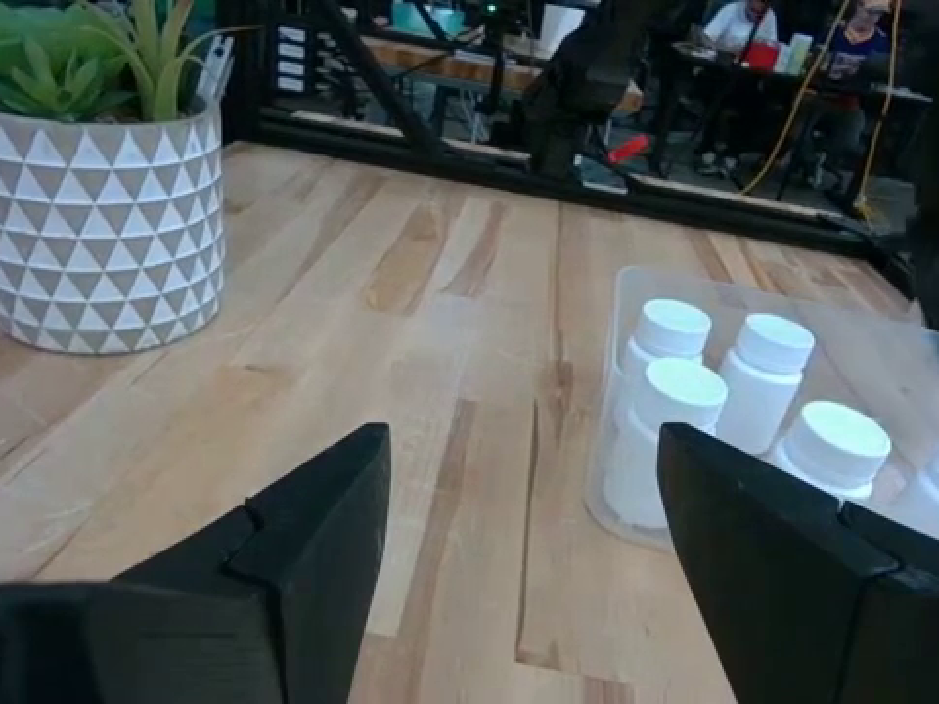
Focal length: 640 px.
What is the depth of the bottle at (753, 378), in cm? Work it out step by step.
True size ~ 3.8 cm
Endpoints: (722, 363), (792, 398)
Apparent size = sqrt((792 - 722)**2 + (398 - 363)**2) = 78 px
Depth = focal length * true size / apparent size = 640 * 3.8 / 78 = 31.2 cm
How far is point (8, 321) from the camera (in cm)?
33.8
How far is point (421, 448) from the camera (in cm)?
32.6
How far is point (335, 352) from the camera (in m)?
0.390
